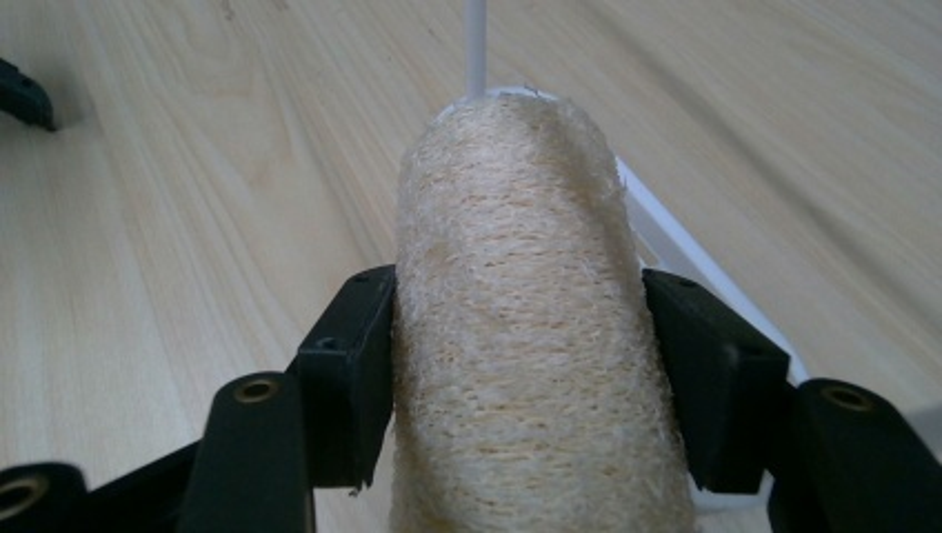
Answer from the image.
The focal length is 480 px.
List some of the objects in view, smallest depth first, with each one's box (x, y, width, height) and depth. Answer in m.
black plastic object: [178, 373, 135, 160]; 0.062 m
black plastic object: [769, 380, 173, 153]; 0.063 m
black plastic object: [84, 442, 116, 91]; 0.072 m
black plastic object: [642, 269, 147, 224]; 0.079 m
black plastic object: [289, 264, 106, 225]; 0.080 m
white plastic tray: [487, 87, 322, 426]; 0.168 m

